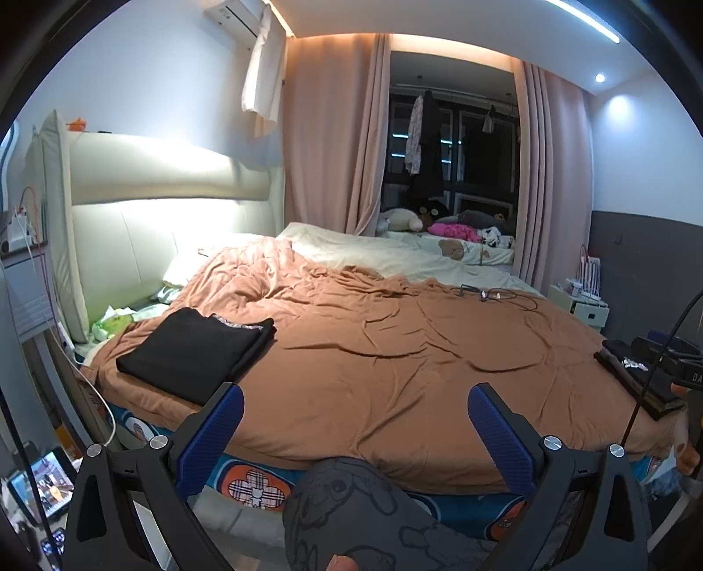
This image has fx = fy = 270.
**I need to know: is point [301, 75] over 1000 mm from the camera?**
yes

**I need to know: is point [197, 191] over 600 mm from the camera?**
yes

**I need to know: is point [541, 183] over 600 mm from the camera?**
yes

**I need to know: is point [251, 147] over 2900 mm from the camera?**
no

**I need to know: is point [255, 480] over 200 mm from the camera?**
yes

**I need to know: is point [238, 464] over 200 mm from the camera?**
yes

